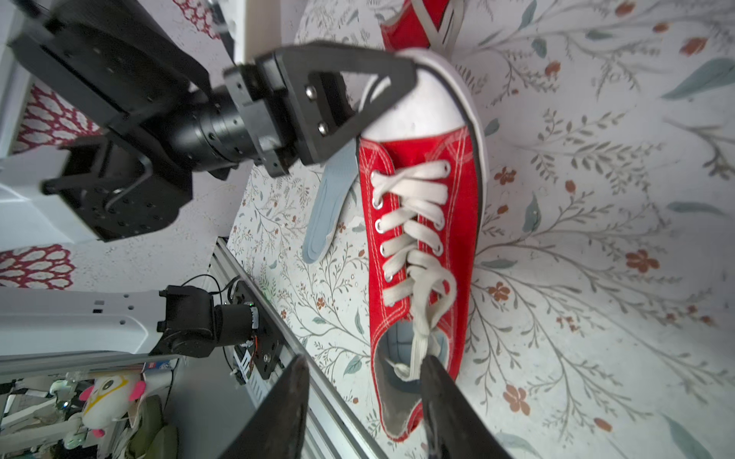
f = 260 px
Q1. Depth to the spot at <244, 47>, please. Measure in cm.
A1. around 15.7cm

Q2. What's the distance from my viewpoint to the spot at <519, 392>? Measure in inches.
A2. around 7.7in

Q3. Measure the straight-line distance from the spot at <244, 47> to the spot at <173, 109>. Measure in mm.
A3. around 78mm

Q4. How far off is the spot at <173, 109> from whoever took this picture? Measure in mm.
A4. around 190mm

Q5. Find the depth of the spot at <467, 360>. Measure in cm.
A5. around 22.4cm

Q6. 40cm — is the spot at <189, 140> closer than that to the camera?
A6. yes

